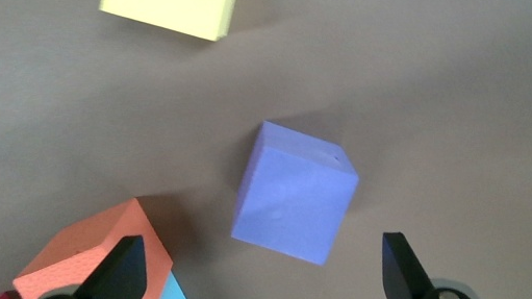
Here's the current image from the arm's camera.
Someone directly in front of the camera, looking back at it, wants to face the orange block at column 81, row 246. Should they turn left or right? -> Right.
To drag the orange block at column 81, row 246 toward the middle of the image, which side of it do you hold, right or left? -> Right.
